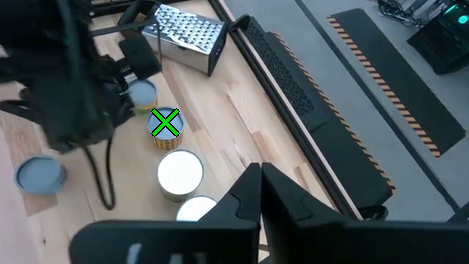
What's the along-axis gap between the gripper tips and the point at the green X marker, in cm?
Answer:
30.1 cm.
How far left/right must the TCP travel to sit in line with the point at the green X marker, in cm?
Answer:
Left 13.9 cm.
